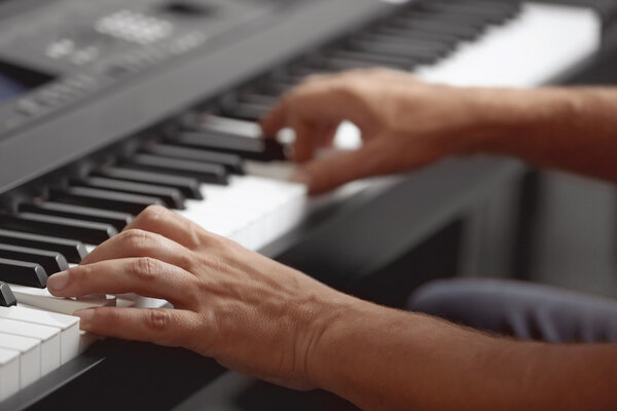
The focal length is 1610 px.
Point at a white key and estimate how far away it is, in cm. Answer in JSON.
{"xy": [57, 301], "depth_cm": 94.5}
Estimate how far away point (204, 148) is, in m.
1.22
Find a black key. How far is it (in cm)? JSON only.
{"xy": [104, 199], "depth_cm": 109.8}
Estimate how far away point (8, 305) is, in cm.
94.2
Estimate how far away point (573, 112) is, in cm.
130.4
